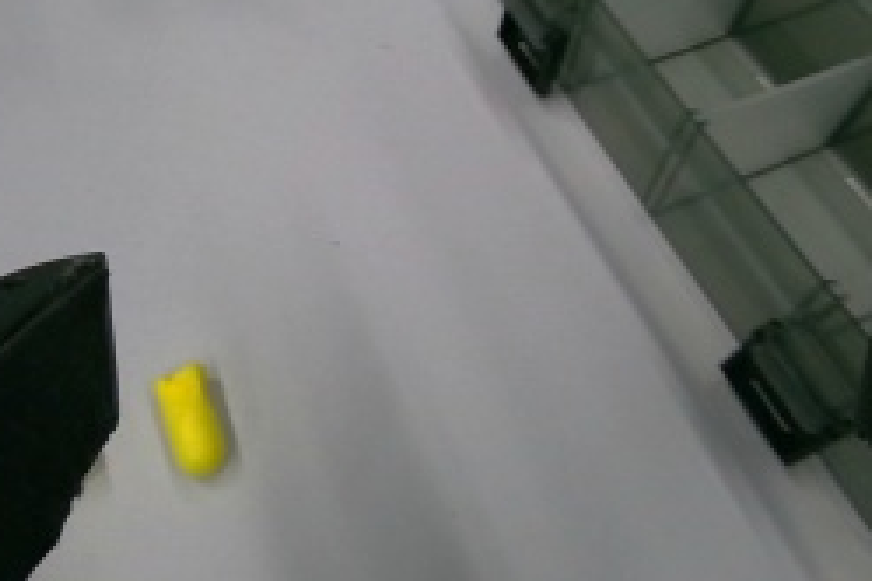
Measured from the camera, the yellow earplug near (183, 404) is 0.172 metres away.
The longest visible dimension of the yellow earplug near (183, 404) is 0.024 metres.
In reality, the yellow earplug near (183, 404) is 0.012 metres wide.
